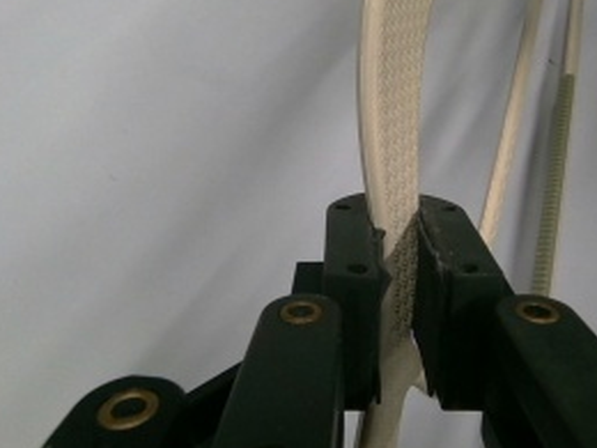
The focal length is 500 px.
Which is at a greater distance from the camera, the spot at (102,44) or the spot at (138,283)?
spot at (102,44)
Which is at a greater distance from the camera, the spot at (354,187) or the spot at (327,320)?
spot at (354,187)
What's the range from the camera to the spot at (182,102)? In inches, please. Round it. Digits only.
7
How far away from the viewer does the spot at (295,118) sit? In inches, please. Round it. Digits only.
7
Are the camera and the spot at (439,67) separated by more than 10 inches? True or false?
false
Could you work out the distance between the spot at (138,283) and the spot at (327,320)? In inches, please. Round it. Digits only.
4
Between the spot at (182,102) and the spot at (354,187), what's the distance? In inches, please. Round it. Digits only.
3
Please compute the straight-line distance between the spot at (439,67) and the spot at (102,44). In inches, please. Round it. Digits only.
5
